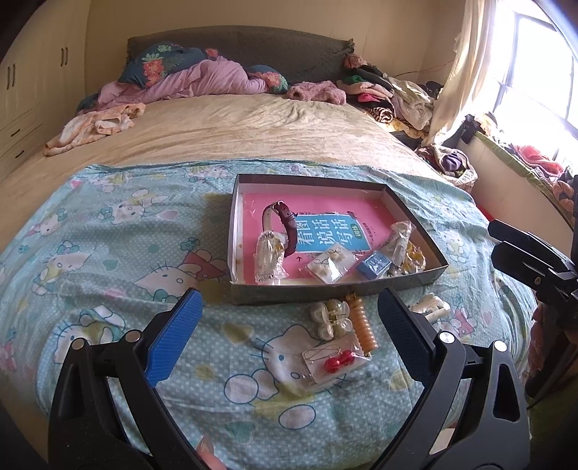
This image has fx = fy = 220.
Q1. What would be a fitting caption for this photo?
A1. Small items sorted on a bed

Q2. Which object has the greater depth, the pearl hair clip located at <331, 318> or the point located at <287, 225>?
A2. the point located at <287, 225>

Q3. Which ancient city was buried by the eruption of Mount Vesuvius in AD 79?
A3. Pompeii

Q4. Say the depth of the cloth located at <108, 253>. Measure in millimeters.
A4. 239 millimeters

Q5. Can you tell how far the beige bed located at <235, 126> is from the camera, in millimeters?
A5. 682 millimeters

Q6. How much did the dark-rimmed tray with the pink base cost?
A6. The photo can't tell us what the tray cost.

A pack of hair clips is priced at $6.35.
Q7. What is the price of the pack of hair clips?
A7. The pack of hair clips is priced at $6.35.

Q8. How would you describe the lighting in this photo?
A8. Bright daylight

